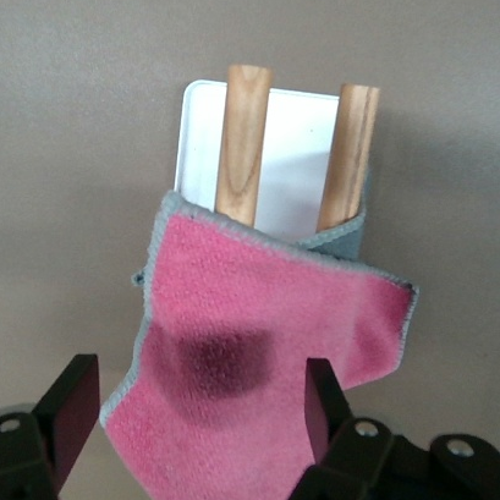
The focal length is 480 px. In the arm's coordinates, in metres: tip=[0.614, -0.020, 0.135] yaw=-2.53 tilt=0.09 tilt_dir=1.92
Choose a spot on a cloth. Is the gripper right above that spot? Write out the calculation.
Cloth: pixel (204, 422)
Going straight down, the gripper lands at: (203, 382)
Gap right in the picture ~ 0.000 m
Gap up in the picture ~ -0.019 m
Picture right, in the arm's axes = (cos(yaw), sin(yaw)) = (cos(-2.53), sin(-2.53)) = (-0.819, -0.574)
Picture up, in the arm's axes = (-sin(yaw), cos(yaw)) = (0.574, -0.819)
Move = gap right * picture right + gap up * picture up = 0.000 * (-0.819, -0.574) + (-0.019) * (0.574, -0.819) = (-0.011, 0.016) m
New position = tip + move = (0.614, -0.020) + (-0.011, 0.016) = (0.603, -0.004) m
Length of the move = sqrt((-0.011)**2 + 0.016**2) = 0.019 m
Lined up (within 0.02 m)? 0.019 < 0.02, so yes
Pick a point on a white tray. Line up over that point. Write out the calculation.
White tray: pixel (302, 117)
Going straight down, the gripper lands at: (203, 382)
Gap right in the picture ~ 0.051 m
Gap up in the picture ~ 0.096 m
Picture right, in the arm's axes = (cos(yaw), sin(yaw)) = (cos(-2.53), sin(-2.53)) = (-0.819, -0.574)
Picture up, in the arm's axes = (-sin(yaw), cos(yaw)) = (0.574, -0.819)
Move = gap right * picture right + gap up * picture up = 0.051 * (-0.819, -0.574) + 0.096 * (0.574, -0.819) = (0.013, -0.108) m
New position = tip + move = (0.614, -0.020) + (0.013, -0.108) = (0.627, -0.128) m
Length of the move = sqrt(0.013**2 + (-0.108)**2) = 0.109 m
Lined up before moving (within 0.02 m)? 0.109 >= 0.02, so no
